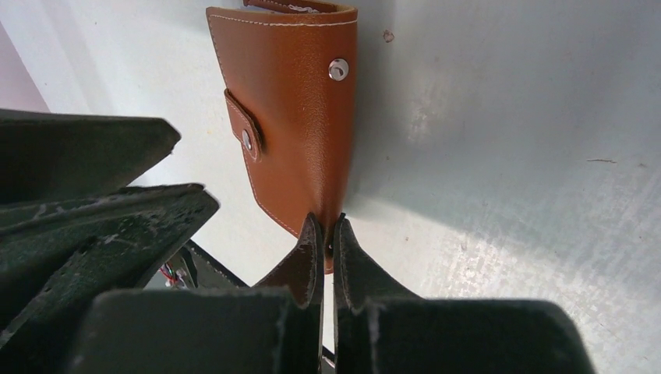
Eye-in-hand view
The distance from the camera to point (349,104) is 114mm.
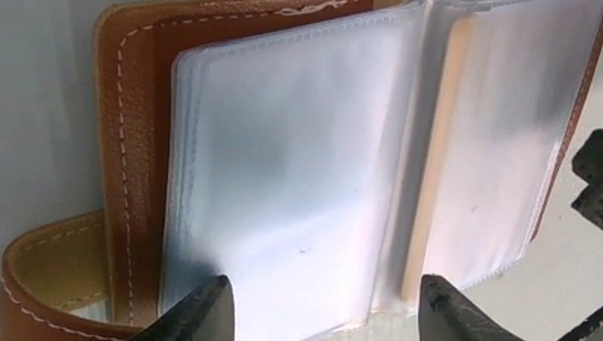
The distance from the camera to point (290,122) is 136mm.
